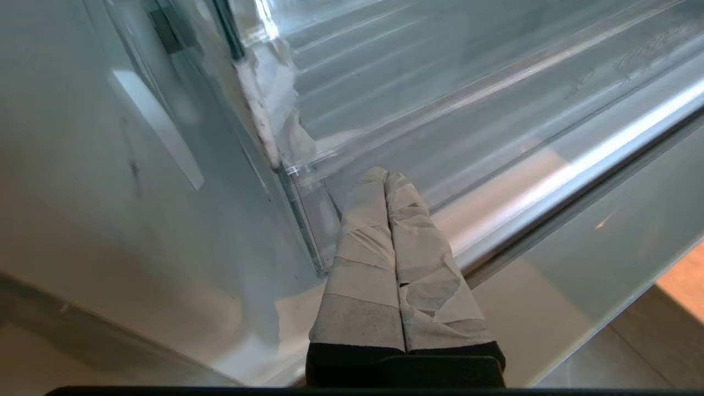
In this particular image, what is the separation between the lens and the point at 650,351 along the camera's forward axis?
0.924 meters

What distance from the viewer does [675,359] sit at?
91.1 centimetres

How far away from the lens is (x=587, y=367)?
913 mm

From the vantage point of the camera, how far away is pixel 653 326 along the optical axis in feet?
3.144

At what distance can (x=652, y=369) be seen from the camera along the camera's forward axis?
2.954 ft

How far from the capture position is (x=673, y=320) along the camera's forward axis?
966mm

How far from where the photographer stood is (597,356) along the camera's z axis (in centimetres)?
92.5
